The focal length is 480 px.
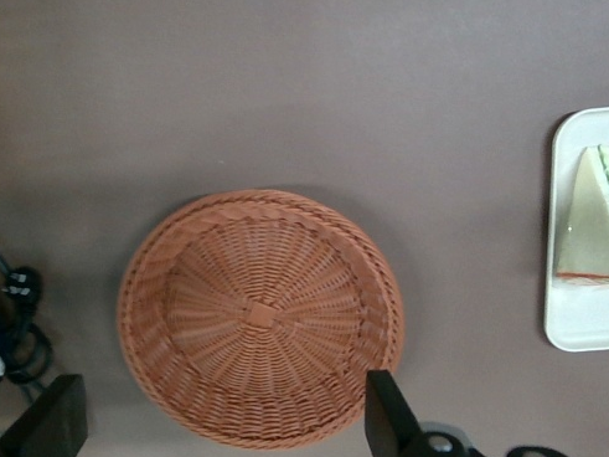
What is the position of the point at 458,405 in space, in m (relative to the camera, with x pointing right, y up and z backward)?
(0.182, -0.209, -0.579)

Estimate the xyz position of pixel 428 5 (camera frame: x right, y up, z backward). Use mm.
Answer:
(117, 212, -456)

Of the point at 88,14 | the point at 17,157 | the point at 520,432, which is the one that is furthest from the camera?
the point at 520,432

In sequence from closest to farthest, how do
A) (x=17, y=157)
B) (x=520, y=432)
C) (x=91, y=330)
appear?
(x=17, y=157) < (x=91, y=330) < (x=520, y=432)

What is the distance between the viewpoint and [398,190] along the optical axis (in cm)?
50.6

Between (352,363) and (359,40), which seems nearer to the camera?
(359,40)

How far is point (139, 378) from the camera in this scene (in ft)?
1.666

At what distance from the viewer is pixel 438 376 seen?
568 millimetres

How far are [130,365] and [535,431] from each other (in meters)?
0.478

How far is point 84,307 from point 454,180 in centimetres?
43.3

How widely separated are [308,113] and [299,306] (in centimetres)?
20.3

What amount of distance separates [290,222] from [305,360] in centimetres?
16.2

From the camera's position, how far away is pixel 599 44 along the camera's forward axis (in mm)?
466

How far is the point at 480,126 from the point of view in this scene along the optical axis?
0.488 metres

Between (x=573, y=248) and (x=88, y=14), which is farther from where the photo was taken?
(x=573, y=248)

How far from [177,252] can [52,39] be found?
0.246 m

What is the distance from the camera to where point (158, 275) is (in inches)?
19.70

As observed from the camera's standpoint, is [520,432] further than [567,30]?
Yes

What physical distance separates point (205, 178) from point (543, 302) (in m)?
0.395

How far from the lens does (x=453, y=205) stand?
0.511 metres

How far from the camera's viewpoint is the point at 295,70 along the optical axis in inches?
18.57

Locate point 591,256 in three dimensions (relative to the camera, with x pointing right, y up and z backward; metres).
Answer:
(0.274, -0.027, -0.469)

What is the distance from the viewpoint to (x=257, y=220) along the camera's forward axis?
0.499 meters
